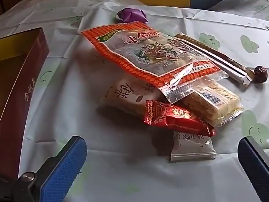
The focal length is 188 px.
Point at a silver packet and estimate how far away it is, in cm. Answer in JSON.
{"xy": [192, 146], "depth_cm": 19.8}
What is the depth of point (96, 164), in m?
0.18
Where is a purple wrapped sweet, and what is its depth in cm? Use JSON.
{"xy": [132, 15], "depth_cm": 38.6}
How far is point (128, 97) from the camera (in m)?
0.23
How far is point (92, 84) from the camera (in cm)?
26.6
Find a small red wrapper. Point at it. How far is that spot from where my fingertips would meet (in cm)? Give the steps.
Where the fingertips would meet: at (163, 133), depth: about 12.9 cm
Small red wrapper: at (177, 118), depth: about 19.6 cm
Ahead = object depth - fingertip depth = 19.6 - 12.9 = 6.7 cm
Right of the fingertips: about 1.6 cm
Down from the fingertips: about 0.2 cm
Straight-line distance = sqrt(ahead^2 + right^2 + down^2) = sqrt(6.7^2 + 1.6^2 + 0.2^2) = 6.9 cm
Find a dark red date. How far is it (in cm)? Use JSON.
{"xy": [260, 72], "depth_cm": 29.3}
